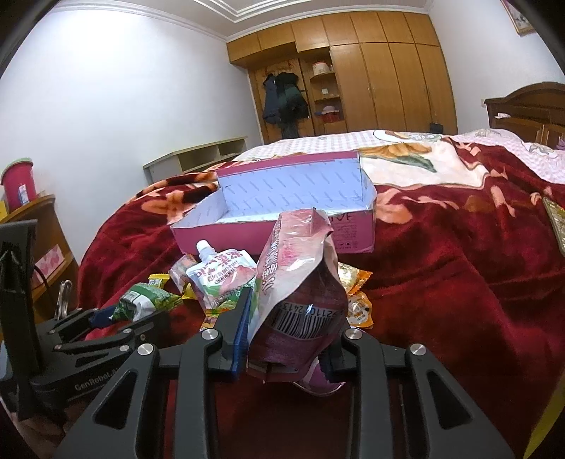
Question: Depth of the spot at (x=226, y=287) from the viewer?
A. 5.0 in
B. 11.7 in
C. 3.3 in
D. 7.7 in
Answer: D

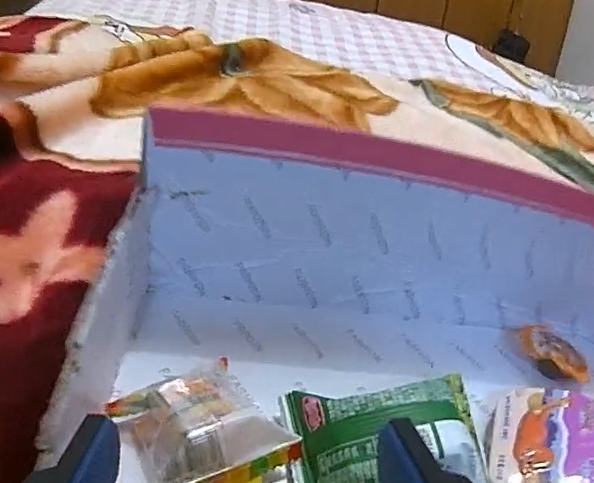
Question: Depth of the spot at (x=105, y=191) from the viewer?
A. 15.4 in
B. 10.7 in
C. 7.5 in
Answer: B

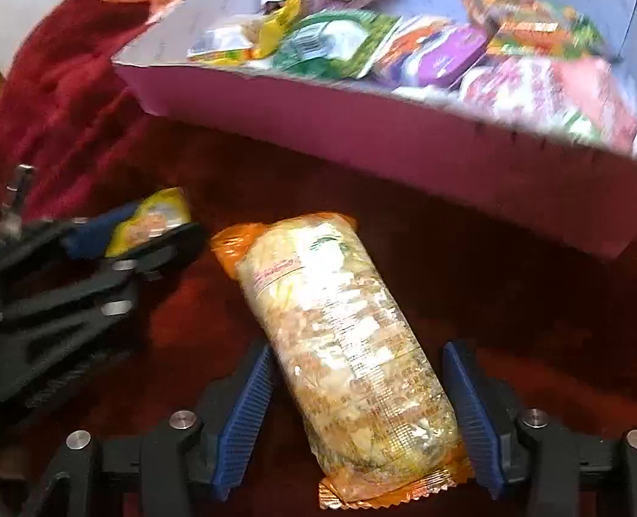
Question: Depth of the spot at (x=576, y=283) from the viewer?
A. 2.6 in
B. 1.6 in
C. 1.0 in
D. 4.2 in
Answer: D

